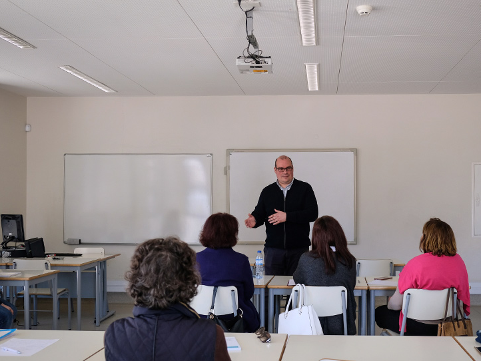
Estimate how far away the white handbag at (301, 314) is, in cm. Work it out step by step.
Edge pixels: (300, 284), (300, 335)
Real size ≈ 28.4 cm
Size in pixels = 335 - 284 = 51 px
Focal length ≈ 480 px
Distance from the camera = focal length × real size / size in pixels = 480 × 28.4 / 51 = 267.3 cm
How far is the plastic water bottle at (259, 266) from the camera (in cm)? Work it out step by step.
Edge pixels: (259, 250), (259, 279)
Real size ≈ 25.0 cm
Size in pixels = 279 - 250 = 29 px
Distance from the camera = focal length × real size / size in pixels = 480 × 25.0 / 29 = 413.8 cm
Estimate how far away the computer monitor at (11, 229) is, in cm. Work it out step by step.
Edge pixels: (5, 213), (5, 244)
Real size ≈ 35.7 cm
Size in pixels = 244 - 213 = 31 px
Distance from the camera = focal length × real size / size in pixels = 480 × 35.7 / 31 = 552.8 cm
